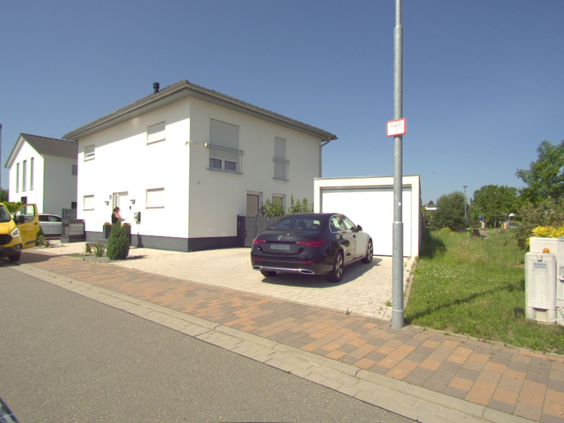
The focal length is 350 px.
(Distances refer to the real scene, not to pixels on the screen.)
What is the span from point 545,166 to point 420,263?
8654 millimetres

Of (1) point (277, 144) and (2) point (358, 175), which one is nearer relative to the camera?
(2) point (358, 175)

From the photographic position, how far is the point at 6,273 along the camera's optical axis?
346 inches

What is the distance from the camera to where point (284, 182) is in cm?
1711

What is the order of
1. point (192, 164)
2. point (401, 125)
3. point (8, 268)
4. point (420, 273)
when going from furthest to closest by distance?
point (192, 164), point (8, 268), point (420, 273), point (401, 125)

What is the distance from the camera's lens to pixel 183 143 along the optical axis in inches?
499

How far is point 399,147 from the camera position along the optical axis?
4577mm

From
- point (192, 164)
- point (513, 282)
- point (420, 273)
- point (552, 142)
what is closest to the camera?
point (513, 282)

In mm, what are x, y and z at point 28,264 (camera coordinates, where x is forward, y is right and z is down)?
(10165, -7693, 1576)

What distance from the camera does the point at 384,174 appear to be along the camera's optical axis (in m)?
11.3

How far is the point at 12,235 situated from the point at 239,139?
8745 millimetres

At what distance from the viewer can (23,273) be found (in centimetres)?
868

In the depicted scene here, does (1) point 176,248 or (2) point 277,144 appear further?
(2) point 277,144

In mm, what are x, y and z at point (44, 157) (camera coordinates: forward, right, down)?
(22812, -16133, -3571)

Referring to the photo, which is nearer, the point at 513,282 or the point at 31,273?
the point at 513,282

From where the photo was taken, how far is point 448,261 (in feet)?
35.8

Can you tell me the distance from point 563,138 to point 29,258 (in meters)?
20.1

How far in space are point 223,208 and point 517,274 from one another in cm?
966

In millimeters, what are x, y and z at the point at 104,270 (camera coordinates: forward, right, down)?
(9030, -4722, 1529)

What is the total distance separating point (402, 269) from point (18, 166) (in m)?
29.9

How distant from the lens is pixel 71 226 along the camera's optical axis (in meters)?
18.1

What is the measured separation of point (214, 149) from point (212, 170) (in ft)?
2.72

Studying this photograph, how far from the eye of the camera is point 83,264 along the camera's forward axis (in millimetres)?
10242
